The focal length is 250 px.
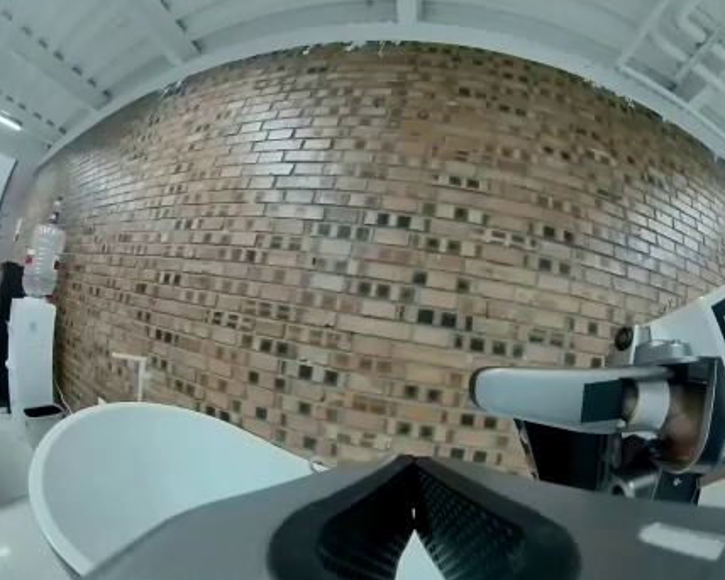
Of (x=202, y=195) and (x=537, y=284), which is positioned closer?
(x=537, y=284)

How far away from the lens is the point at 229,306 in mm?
934

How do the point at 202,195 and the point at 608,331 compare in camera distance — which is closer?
the point at 608,331

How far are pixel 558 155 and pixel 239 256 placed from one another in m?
1.275

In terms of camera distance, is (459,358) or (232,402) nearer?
(459,358)

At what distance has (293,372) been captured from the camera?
831mm

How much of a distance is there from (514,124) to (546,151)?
0.169 meters

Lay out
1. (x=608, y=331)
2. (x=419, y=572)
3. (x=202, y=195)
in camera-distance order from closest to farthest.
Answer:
(x=419, y=572)
(x=608, y=331)
(x=202, y=195)

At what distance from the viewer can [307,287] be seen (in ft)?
2.873

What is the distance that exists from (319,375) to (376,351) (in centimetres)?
20.8

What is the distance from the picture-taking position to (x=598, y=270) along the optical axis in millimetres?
673

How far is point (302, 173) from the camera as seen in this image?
97.5 centimetres

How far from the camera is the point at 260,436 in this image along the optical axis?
81.8 centimetres

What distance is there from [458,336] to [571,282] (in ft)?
1.452

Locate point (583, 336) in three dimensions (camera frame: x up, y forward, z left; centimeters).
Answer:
(-13.2, 64.5, -72.4)

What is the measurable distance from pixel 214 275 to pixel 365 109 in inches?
34.86

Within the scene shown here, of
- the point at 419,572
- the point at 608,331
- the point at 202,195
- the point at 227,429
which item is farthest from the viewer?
the point at 202,195

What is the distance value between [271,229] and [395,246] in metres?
0.462

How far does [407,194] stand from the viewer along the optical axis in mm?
867

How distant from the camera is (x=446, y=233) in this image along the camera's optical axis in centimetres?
81.1

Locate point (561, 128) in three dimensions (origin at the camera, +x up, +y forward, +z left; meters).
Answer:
(0.717, 0.803, -0.777)

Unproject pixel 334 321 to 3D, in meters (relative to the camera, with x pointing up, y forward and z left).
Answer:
(-0.100, 0.833, 0.092)

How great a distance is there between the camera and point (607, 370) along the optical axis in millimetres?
81
